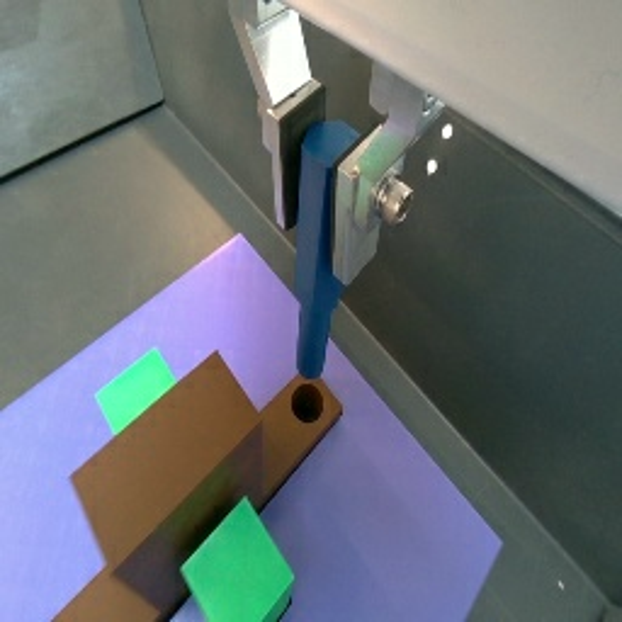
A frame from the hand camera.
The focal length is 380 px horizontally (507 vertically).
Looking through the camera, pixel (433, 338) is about 11 inches away.
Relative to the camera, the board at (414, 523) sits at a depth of 8 inches.
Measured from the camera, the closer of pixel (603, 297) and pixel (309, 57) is pixel (603, 297).
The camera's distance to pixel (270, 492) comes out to 8 inches.
